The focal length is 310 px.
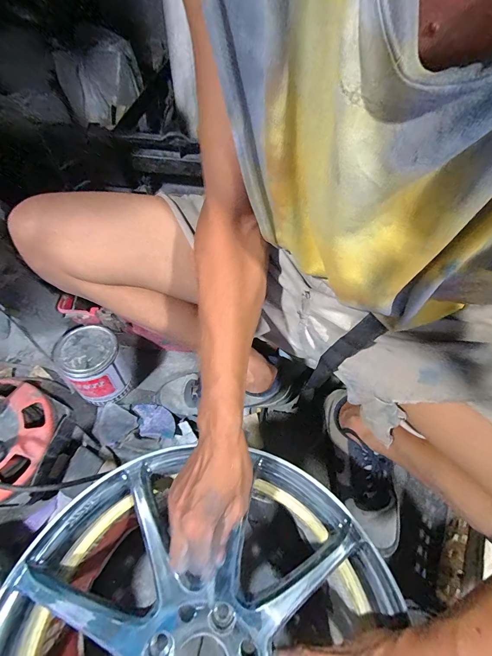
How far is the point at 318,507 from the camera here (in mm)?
370

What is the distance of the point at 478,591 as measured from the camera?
23.9cm

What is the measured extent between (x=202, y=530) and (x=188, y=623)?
0.140m

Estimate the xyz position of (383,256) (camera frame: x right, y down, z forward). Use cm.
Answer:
(10.0, -5.2, 22.2)

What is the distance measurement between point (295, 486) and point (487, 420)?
0.221 m

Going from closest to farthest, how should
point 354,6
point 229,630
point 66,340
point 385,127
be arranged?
point 354,6 < point 385,127 < point 229,630 < point 66,340

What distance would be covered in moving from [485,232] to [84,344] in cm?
56.2

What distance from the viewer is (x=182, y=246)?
406mm

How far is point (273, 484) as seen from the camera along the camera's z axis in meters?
0.394

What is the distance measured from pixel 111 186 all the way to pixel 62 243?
8.24 inches

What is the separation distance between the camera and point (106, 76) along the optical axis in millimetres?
795

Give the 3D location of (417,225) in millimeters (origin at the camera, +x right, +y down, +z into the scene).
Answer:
(110, -66, 196)

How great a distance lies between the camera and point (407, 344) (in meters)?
0.346

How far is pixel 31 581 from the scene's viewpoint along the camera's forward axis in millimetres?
315

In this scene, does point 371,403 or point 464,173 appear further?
point 371,403

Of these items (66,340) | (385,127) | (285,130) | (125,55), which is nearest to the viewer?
(385,127)

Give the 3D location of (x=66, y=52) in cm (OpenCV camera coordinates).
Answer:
(-44.5, -68.1, 75.9)

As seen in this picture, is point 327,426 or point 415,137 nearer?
point 415,137

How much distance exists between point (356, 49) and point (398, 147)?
5.0cm

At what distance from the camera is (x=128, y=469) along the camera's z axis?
1.225ft

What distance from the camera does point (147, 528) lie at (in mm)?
346

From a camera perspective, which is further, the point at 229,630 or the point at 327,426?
the point at 327,426

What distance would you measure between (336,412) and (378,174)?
0.442 meters
